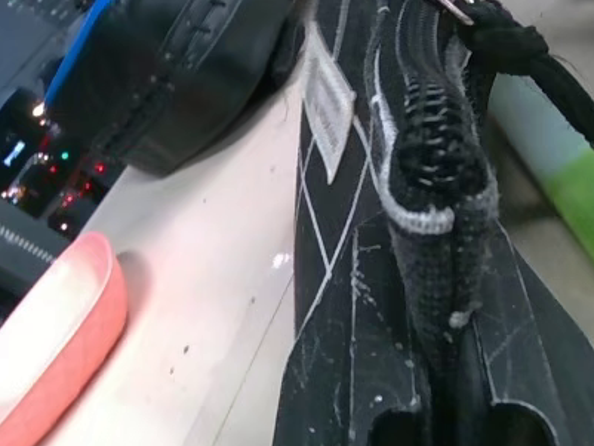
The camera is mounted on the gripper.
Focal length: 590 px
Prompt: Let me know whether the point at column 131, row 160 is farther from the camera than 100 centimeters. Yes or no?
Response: no

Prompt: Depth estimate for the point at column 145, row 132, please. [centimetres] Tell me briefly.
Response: Around 42.1 centimeters.

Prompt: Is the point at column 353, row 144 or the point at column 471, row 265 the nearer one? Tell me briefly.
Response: I'd say the point at column 471, row 265.

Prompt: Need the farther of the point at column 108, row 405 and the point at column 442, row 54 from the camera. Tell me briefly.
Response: I'd go with the point at column 108, row 405.

